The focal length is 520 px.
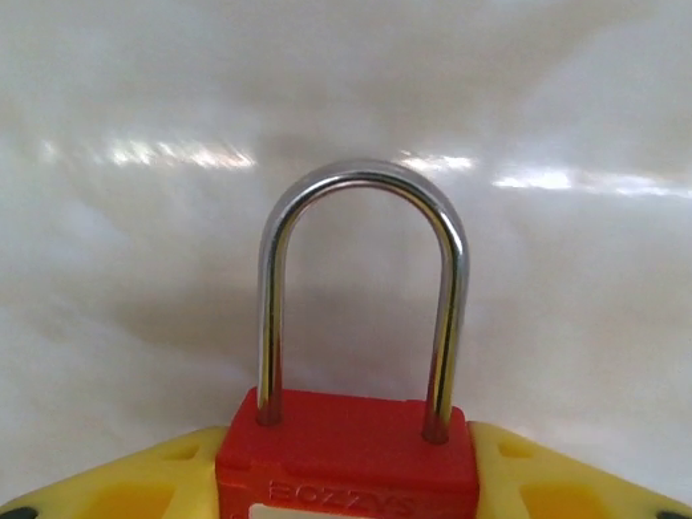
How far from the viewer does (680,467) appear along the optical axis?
0.112 metres

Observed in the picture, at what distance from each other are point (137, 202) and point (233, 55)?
1.18 inches

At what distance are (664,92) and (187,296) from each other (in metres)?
0.092

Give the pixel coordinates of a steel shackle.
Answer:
[361,189]

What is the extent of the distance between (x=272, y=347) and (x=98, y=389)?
42mm

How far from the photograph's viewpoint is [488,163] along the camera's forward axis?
92 millimetres

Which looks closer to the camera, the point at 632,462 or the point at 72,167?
the point at 72,167

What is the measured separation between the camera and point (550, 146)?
0.092 meters

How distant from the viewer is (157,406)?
101mm

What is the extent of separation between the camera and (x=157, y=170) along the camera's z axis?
89mm

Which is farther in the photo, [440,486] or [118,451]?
[118,451]

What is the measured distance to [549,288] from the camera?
0.325 feet

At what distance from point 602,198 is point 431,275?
34 millimetres

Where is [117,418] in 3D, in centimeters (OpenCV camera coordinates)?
(-4.5, 3.1, 10.1)

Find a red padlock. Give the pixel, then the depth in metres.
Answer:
[346,501], 0.074 metres

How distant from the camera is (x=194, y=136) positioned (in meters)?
0.088

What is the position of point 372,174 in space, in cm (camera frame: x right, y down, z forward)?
(0.4, -1.2, 7.5)

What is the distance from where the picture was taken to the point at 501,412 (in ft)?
0.346
